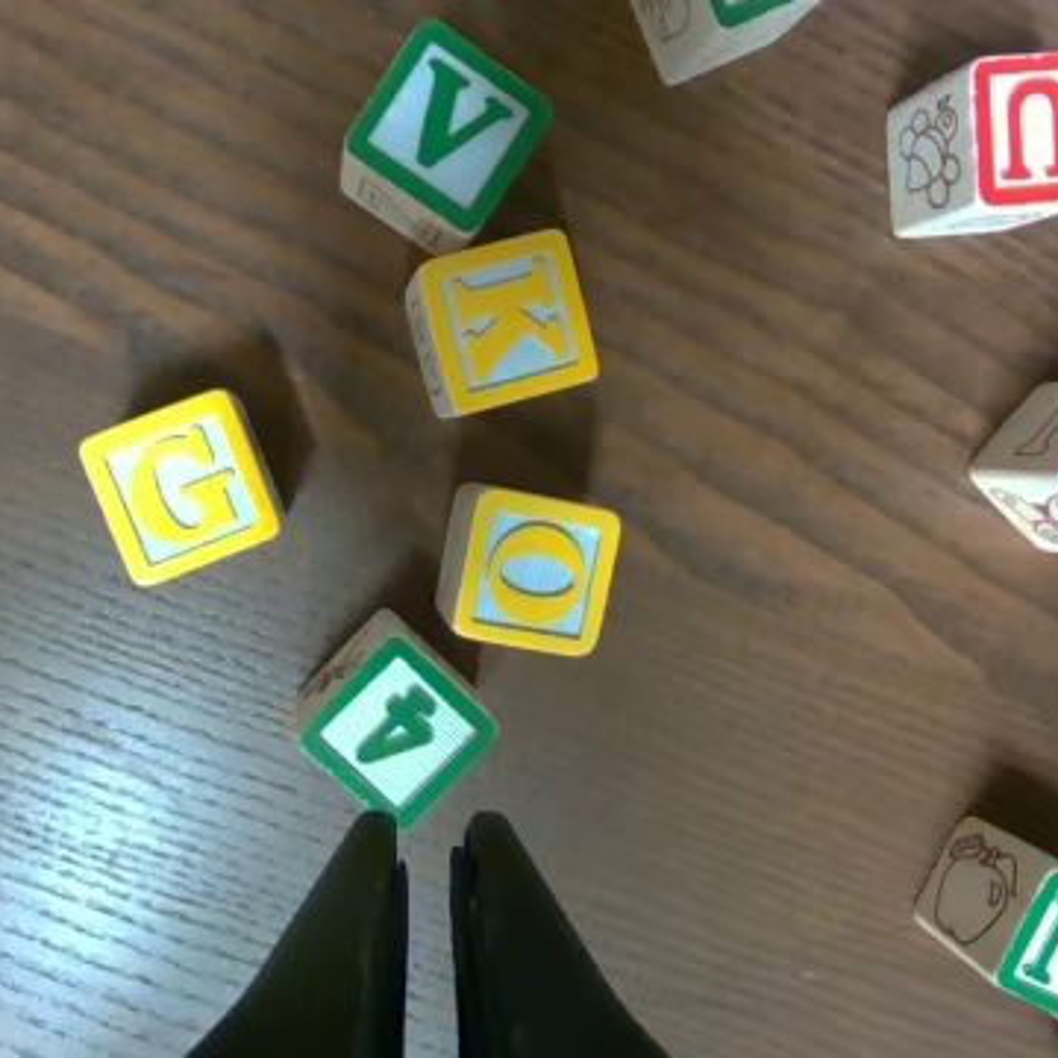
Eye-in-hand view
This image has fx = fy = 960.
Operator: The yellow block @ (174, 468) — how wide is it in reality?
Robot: approximately 1.2 in
